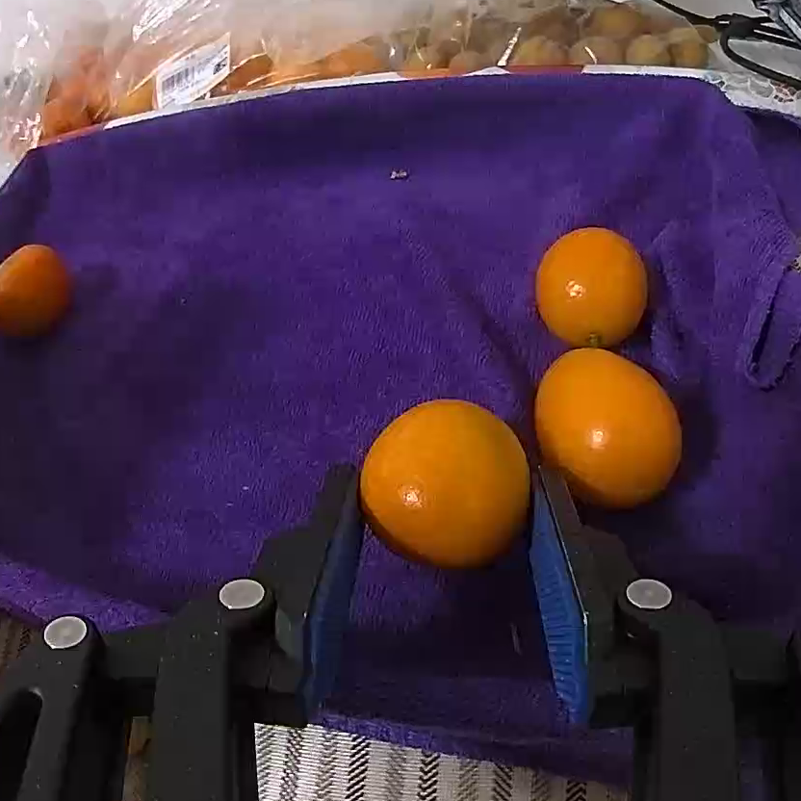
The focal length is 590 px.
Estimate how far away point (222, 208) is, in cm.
23.6
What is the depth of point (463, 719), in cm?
8.1
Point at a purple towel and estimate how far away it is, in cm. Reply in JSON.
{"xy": [297, 269], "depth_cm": 20.4}
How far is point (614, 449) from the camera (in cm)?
11.7
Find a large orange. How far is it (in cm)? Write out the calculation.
Pixel: (446, 477)
Edges: (360, 483), (529, 483)
Size in the image = 529 - 360 = 169 px
Actual size ~ 3.2 cm
Distance from the camera = focal length * actual size / size in the image = 590 * 3.2 / 169 = 11.2 cm
